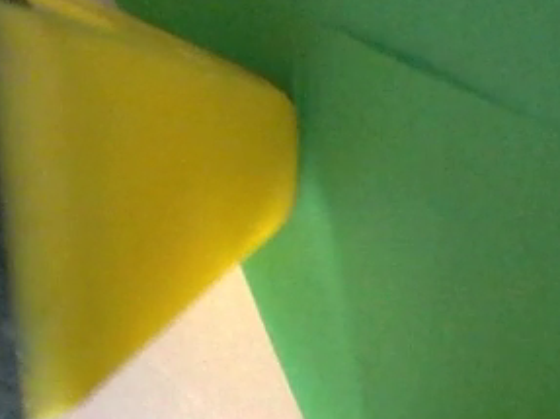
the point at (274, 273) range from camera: 3.9 in
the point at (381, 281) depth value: 3.4 in
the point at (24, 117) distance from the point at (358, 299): 1.7 in
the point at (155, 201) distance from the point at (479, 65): 1.3 in
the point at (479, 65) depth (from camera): 2.9 in
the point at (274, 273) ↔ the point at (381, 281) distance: 0.7 in
